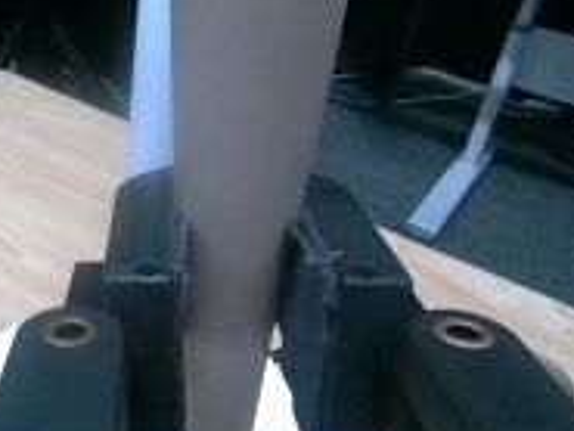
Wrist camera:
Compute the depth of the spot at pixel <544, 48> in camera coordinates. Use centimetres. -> Approximately 163.3 centimetres.
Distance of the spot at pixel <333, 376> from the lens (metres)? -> Depth: 0.080 metres.
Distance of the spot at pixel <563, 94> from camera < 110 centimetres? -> No.
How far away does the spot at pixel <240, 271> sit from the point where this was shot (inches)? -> It's roughly 3.5 inches from the lens.
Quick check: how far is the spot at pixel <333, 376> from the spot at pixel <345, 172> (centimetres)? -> About 171.0 centimetres.
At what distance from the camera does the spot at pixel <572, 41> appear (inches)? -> It's roughly 63.2 inches from the lens.
